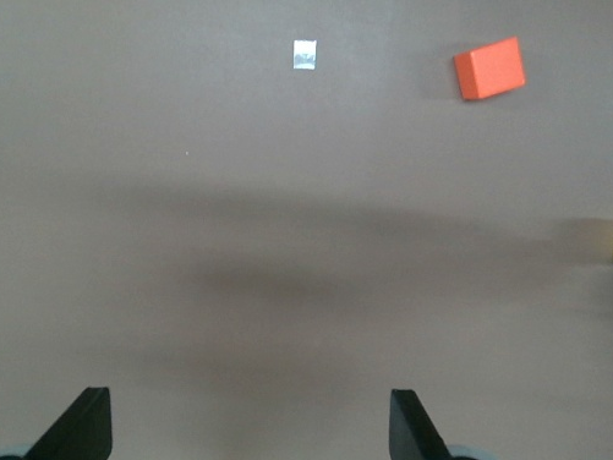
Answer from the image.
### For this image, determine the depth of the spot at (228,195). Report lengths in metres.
Roughly 0.552 metres

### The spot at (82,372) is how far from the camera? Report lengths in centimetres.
Roughly 60.3 centimetres

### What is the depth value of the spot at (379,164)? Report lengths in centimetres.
Roughly 55.3 centimetres

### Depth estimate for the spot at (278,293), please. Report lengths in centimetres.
Roughly 58.7 centimetres

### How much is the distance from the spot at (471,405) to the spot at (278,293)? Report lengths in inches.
Roughly 11.9 inches

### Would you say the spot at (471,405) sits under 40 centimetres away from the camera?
No

